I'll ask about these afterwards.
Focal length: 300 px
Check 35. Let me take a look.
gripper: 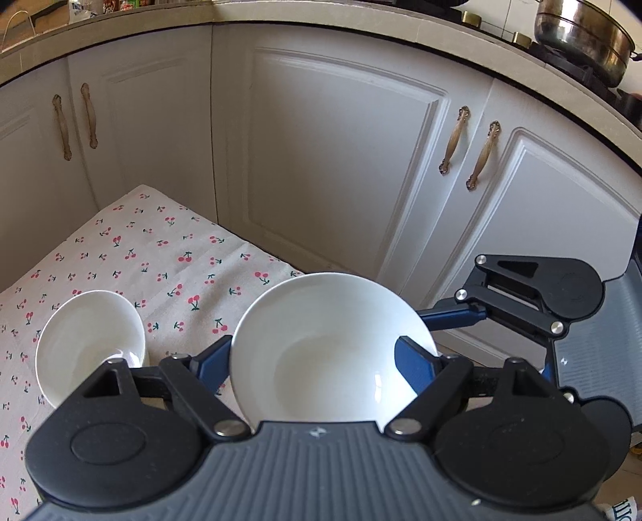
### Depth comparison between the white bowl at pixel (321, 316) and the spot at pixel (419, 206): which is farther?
the spot at pixel (419, 206)

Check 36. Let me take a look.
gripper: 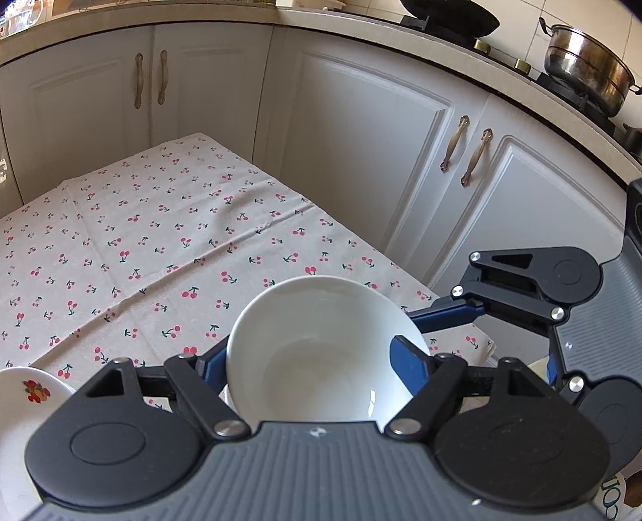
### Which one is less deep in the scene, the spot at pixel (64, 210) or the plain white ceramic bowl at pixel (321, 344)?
the plain white ceramic bowl at pixel (321, 344)

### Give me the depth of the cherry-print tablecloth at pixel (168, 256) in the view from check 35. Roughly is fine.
30 cm

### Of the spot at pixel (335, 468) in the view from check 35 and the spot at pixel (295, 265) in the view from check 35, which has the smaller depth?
the spot at pixel (335, 468) in the view from check 35

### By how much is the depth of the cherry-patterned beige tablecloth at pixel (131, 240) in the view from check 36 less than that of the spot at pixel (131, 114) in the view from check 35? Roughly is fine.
19 cm

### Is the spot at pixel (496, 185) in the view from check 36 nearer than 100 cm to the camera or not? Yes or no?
yes

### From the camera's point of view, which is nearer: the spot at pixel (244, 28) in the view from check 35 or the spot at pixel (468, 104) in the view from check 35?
the spot at pixel (468, 104) in the view from check 35

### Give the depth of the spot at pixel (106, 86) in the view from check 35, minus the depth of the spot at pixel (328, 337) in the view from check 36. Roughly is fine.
22 cm

